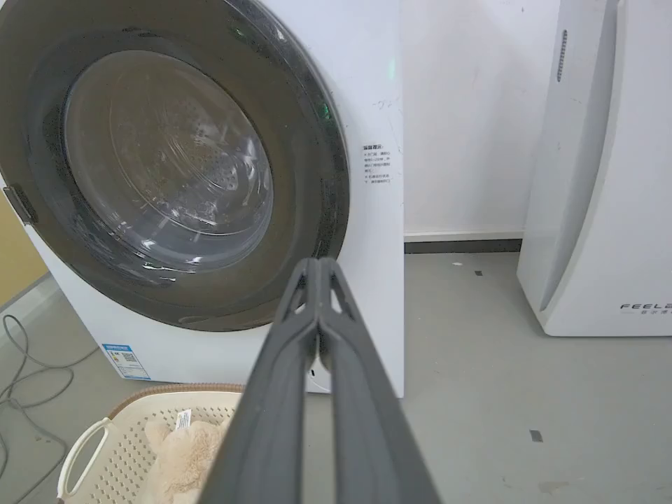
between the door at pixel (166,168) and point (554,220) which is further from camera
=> Point (554,220) lies farther out.
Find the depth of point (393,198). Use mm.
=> Close to 418 mm.
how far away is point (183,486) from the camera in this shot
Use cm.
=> It's 45.3 cm away.
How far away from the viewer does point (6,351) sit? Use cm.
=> Looks like 88.5 cm.
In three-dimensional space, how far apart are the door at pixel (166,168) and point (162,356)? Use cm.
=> It comes to 37.6 cm.
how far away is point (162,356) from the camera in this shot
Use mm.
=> The depth is 652 mm.
